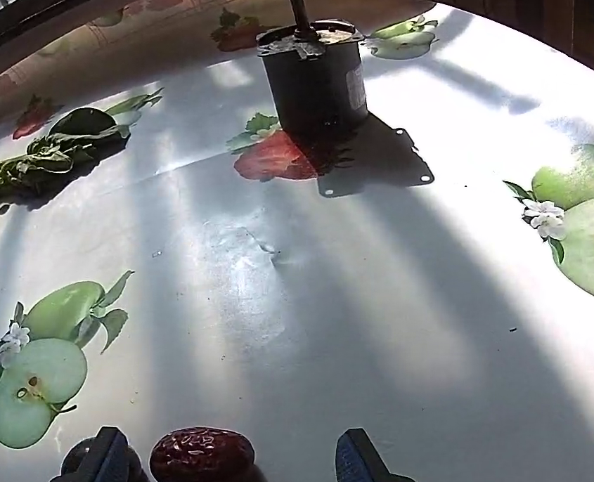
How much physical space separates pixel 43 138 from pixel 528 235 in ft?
1.089

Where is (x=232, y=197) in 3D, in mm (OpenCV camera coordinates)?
(-34, -23, 226)

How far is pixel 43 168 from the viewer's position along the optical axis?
0.279 m

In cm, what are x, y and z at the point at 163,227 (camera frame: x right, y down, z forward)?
(-6.9, -0.8, 21.9)

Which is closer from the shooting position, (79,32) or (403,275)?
(403,275)

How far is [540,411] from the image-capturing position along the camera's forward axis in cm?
11.6

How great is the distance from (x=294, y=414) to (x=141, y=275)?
0.346 feet

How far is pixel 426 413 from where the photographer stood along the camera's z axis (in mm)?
124

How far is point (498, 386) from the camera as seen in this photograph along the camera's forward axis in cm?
12.6

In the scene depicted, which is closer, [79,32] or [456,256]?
[456,256]

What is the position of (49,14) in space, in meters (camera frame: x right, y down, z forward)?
(-0.605, -0.639, 0.893)

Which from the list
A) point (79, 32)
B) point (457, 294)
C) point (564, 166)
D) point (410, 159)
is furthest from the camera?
point (79, 32)

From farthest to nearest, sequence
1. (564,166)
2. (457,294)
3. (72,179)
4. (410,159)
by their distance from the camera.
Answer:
(72,179) > (410,159) > (564,166) > (457,294)

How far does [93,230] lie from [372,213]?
0.157 meters

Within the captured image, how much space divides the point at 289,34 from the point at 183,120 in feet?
0.359

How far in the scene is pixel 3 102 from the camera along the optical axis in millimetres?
460

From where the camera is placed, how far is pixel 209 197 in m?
0.231

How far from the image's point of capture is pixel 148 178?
10.31 inches

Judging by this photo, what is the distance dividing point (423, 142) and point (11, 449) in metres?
0.256

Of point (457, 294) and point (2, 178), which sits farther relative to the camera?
point (2, 178)

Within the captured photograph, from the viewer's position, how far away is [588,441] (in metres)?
0.105

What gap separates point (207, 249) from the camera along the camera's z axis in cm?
19.9

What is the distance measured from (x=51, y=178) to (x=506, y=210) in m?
0.300
